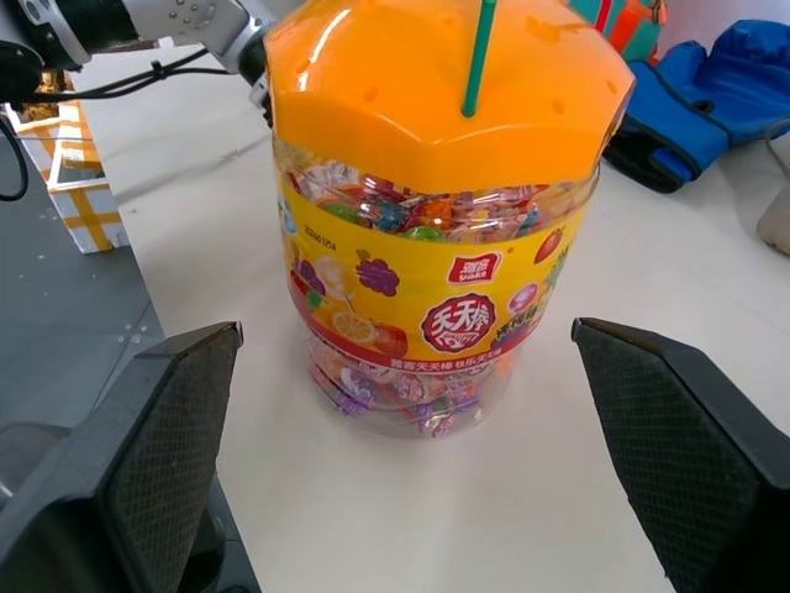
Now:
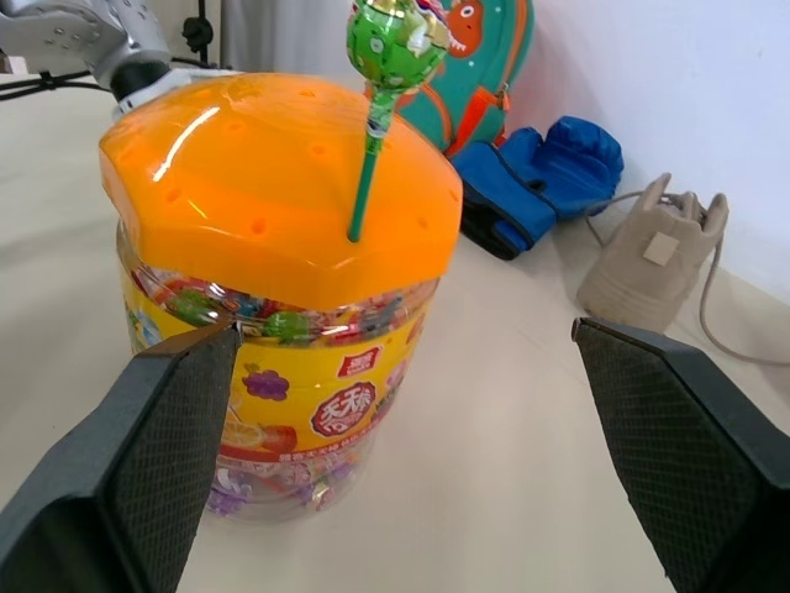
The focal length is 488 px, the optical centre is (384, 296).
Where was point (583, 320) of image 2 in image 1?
on the gripper
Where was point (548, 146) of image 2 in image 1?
[715, 61]
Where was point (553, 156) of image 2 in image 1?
[721, 72]
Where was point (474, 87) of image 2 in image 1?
[623, 3]
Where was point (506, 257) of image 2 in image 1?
[666, 190]
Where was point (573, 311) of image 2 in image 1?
[750, 246]
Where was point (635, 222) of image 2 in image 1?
out of view
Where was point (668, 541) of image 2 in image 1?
on the gripper
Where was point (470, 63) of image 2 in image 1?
out of view
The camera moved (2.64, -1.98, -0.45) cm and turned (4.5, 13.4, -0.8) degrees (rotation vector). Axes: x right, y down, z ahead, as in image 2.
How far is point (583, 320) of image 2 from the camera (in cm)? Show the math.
In image 1: it moves with the camera, so can't triangulate
Depth ≈ 10.1 cm
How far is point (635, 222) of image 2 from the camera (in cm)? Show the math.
In image 1: out of view, so can't triangulate
Depth ≈ 47.5 cm
